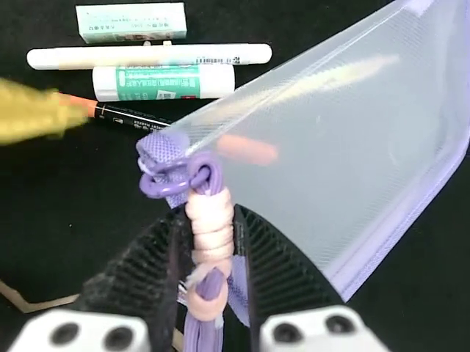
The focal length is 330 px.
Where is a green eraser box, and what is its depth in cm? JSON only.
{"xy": [131, 21], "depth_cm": 19.5}
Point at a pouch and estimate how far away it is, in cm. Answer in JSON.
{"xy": [352, 125], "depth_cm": 21.2}
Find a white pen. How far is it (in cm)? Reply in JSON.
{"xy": [147, 56], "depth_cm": 20.1}
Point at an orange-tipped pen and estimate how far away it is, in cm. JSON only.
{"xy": [125, 114], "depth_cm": 20.3}
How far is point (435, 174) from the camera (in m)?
0.239
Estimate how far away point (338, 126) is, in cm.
20.9
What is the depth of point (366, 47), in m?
0.217
